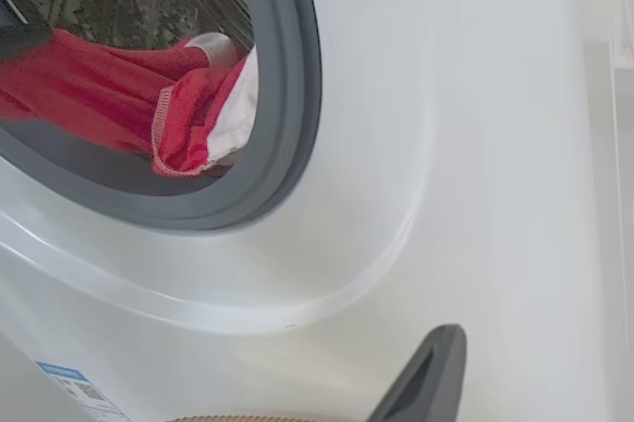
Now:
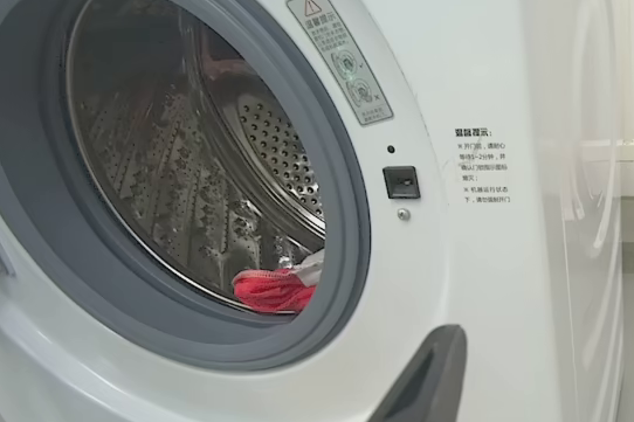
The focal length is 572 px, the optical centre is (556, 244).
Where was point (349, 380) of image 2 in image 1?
[323, 241]
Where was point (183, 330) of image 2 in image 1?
[121, 180]
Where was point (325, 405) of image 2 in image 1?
[299, 274]
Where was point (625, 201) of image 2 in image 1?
out of view
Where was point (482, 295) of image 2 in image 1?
[482, 106]
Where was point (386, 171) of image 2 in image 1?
out of view
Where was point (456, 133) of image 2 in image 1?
out of view
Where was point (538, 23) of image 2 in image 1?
out of view
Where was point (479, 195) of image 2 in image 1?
out of view
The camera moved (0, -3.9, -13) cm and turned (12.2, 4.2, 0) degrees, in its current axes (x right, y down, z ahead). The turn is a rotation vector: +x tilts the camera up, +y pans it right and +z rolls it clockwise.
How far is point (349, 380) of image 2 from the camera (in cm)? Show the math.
In image 1: (323, 241)
Lens distortion: small
With the camera's turn undone = (323, 241) rotated by (-12.2, -4.2, 0) degrees = (266, 367)
Parallax in x = 266 - 349 = -83 px
Pixels from centre = 266 - 556 = -290 px
Depth = (focal length · move right - pixels from centre · move ahead) / parallax = (572 · 0 - (-290) · (-13)) / (-83) = (0 - 3770) / (-83) = -3770 / (-83) = 45.4 cm
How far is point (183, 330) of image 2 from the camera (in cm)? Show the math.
In image 1: (121, 180)
Lens distortion: too large to triangulate
Estimated depth ≈ 49.1 cm
